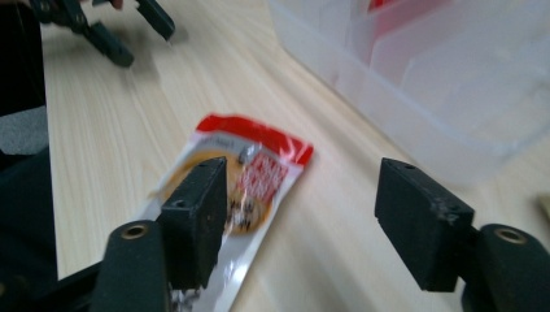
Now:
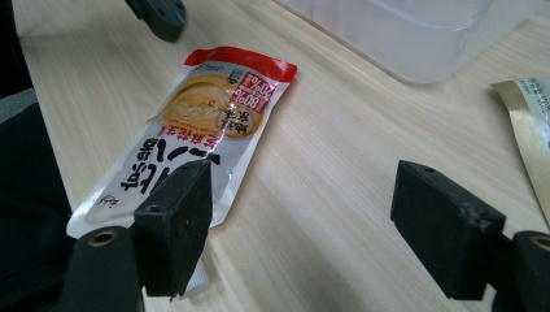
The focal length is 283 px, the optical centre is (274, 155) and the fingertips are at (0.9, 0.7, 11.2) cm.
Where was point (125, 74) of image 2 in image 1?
[136, 132]
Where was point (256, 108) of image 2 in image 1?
[263, 199]
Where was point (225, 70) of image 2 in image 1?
[235, 147]
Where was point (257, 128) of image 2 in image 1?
[262, 222]
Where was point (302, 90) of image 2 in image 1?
[318, 175]
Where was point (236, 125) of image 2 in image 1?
[239, 221]
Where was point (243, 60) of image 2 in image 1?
[256, 134]
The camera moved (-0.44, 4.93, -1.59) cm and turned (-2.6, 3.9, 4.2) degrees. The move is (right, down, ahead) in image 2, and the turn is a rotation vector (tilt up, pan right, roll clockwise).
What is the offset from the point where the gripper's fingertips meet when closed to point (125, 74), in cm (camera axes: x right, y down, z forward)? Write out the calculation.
In image 1: (136, 132)
Lens distortion: small
With the camera's turn undone = (136, 132) rotated by (2.6, -3.9, -4.2) degrees = (109, 129)
Shift in y = 129 - 74 = 55 px
Pixels from centre = 129 - 155 = -26 px
Depth = (focal length * move down - pixels from centre * move ahead) / shift = (283 * 4.93 - (-26) * (-1.59)) / 55 = (1395.19 - 41.34) / 55 = 1353.85 / 55 = 24.6 cm
Right of the camera ~ -13.1 cm
Down from the camera ~ -7.1 cm
Offset = (right, down, depth) - fingertips = (-13.1, -7.1, 24.6) - (0.9, 0.7, 11.2) = (-14.0, -7.8, 13.4) cm
Is that point where the fingertips would close? no
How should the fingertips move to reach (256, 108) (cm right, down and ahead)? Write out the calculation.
In image 1: (263, 199)
Lens distortion: small
With the camera's turn undone = (263, 199) rotated by (2.6, -3.9, -4.2) degrees = (247, 187)
Shift in y = 187 - 108 = 79 px
Pixels from centre = 187 - 155 = 32 px
Depth = (focal length * move down - pixels from centre * move ahead) / shift = (283 * 4.93 - 32 * (-1.59)) / 79 = (1395.19 - (-50.88)) / 79 = 1446.07 / 79 = 18.3 cm
Right of the camera = (x - centre x) * depth / focal length = (256 - 274) * 18.3 / 283 = -1.2 cm
Down from the camera = (y - centre y) * depth / focal length = (108 - 155) * 18.3 / 283 = -3.0 cm
Offset = (right, down, depth) - fingertips = (-1.2, -3.0, 18.3) - (0.9, 0.7, 11.2) = (-2.1, -3.7, 7.1) cm
Is that point where the fingertips would close? no
